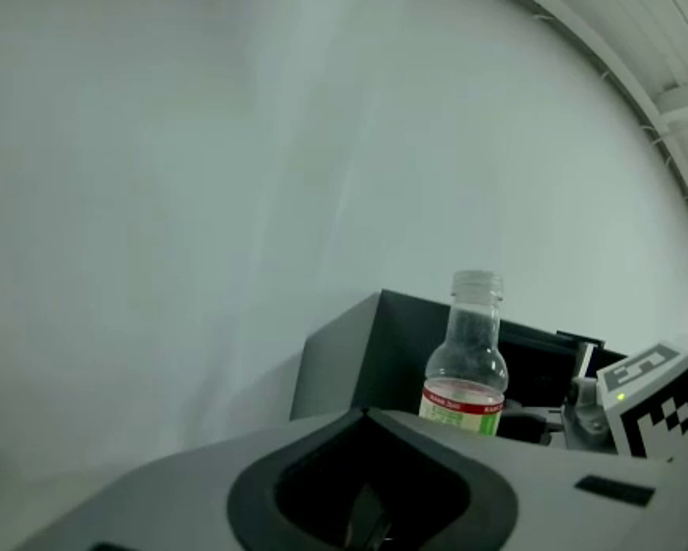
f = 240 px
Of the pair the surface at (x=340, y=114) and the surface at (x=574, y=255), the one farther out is the surface at (x=574, y=255).
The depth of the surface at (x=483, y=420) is 14.7 cm.
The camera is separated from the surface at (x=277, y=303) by 54.7 cm.
